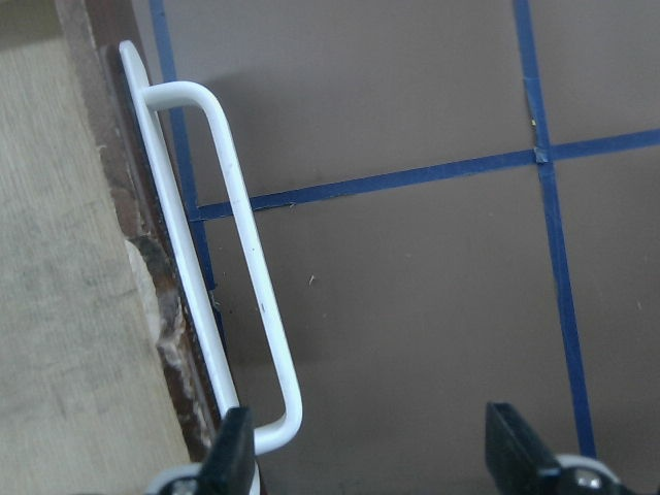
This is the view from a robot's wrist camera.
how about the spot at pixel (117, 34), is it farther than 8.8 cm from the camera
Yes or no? Yes.
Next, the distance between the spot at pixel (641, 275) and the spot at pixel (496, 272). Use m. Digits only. 0.092
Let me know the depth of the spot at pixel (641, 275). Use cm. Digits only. 30.9
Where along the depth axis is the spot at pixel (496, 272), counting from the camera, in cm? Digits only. 31.7
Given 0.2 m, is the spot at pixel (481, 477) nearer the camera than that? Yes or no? No.
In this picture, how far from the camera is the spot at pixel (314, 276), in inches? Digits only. 12.9
